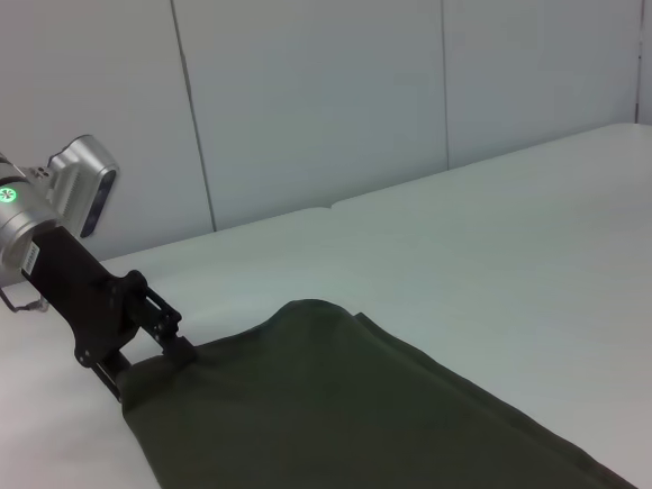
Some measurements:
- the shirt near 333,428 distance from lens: 45.6 cm.
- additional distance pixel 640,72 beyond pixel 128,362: 59.3 cm.
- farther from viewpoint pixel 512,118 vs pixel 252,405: Pixel 512,118.
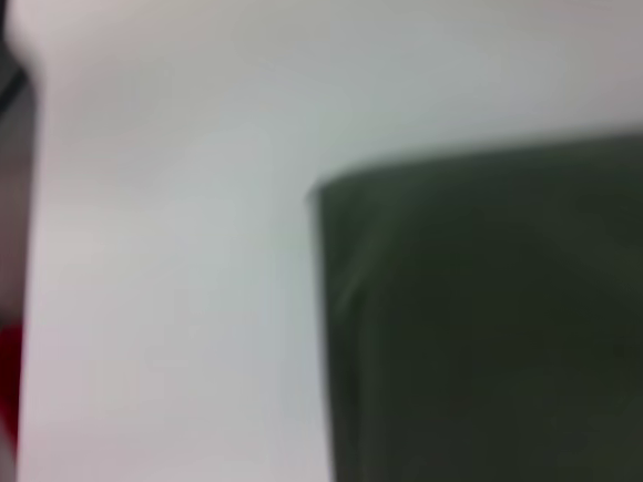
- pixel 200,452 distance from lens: 30.8 cm.
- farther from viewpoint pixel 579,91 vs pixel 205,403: Pixel 579,91.
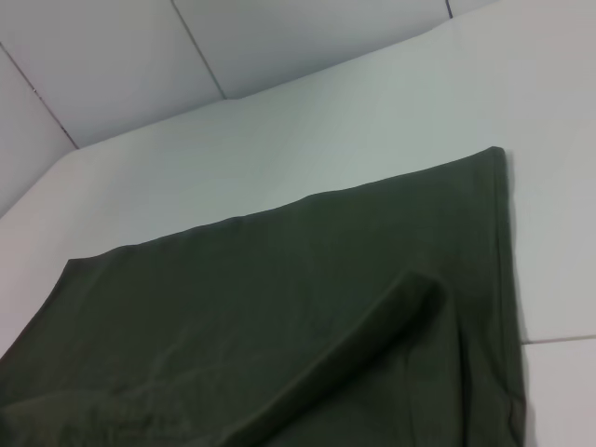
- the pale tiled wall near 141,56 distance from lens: 93.2 cm.
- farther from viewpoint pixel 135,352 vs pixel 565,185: Pixel 135,352.
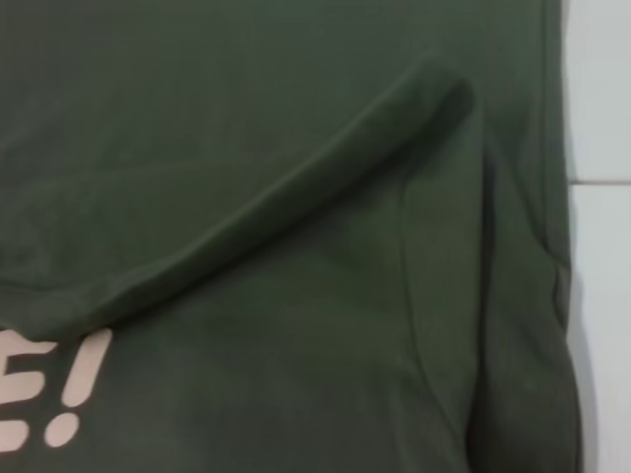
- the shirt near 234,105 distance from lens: 36.6 cm.
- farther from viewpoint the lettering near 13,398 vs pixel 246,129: Pixel 246,129.
